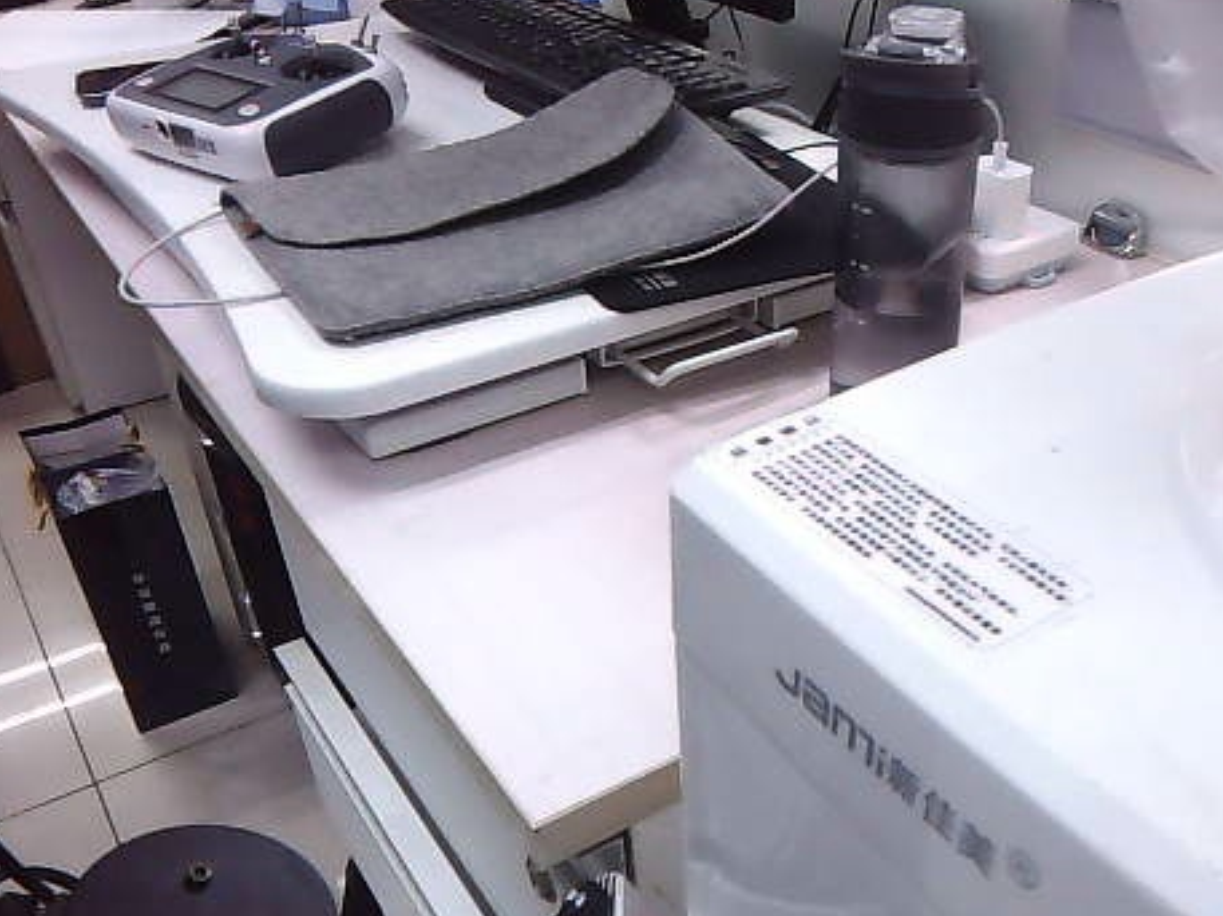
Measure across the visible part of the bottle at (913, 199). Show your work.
Actual span ≈ 6.5 cm
Edge pixels: (841, 197), (972, 201)
Apparent span = sqrt((972 - 841)^2 + (201 - 197)^2) = 131 px
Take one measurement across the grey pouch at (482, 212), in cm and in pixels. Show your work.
Actual span ≈ 27.9 cm
Edge pixels: (271, 274), (723, 142)
Apparent span = sqrt((723 - 271)^2 + (274 - 142)^2) = 471 px
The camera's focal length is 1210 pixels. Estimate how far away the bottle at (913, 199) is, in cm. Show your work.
Depth = focal length * actual span / apparent span = 1210 * 6.5 / 131 = 60.0 cm
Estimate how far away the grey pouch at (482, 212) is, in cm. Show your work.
Depth = focal length * actual span / apparent span = 1210 * 27.9 / 471 = 71.7 cm
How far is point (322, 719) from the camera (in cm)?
75.0
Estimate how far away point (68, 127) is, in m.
0.95
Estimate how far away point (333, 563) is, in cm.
57.5
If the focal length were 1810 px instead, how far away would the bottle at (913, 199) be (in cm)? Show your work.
Depth = focal length * actual span / apparent span = 1810 * 6.5 / 131 = 89.8 cm
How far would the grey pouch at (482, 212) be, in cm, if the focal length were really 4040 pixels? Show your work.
Depth = focal length * actual span / apparent span = 4040 * 27.9 / 471 = 239.3 cm
